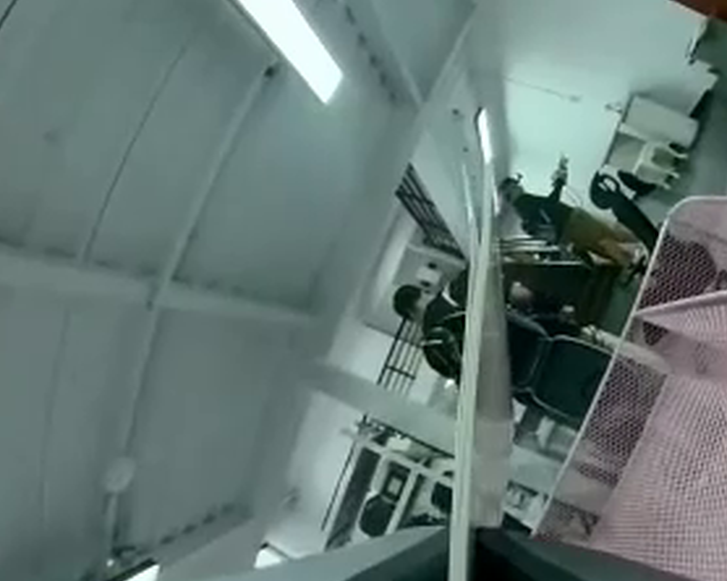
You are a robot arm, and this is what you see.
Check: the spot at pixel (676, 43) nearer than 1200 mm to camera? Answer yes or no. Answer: No
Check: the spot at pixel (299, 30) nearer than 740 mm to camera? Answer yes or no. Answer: No
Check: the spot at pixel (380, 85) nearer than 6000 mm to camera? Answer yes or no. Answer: Yes
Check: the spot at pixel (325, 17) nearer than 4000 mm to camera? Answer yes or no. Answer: Yes
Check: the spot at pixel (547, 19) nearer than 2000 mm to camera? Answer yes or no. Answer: No
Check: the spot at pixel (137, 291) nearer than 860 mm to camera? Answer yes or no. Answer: No
